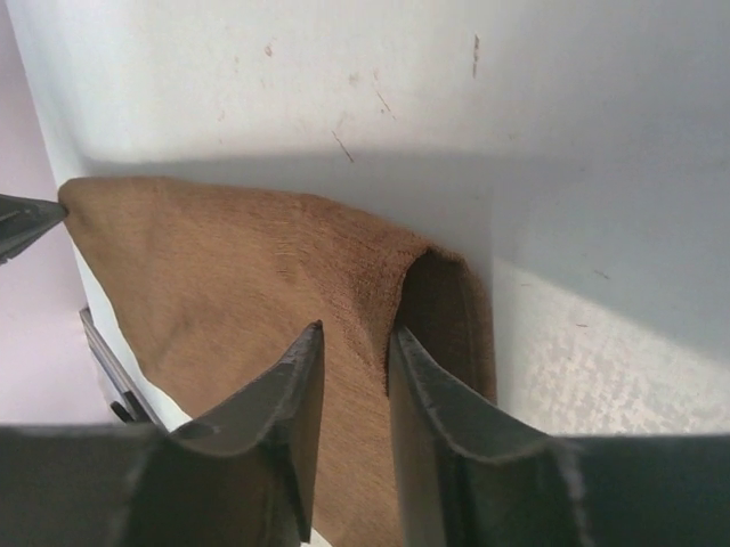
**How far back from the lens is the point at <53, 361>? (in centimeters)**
82 centimeters

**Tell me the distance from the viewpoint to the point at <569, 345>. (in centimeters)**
14 centimeters

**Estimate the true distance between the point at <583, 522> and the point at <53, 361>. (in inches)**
38 inches

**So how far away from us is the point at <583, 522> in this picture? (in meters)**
0.03 meters

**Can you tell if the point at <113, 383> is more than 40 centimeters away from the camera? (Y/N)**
Y

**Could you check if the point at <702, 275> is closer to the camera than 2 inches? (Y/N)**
N

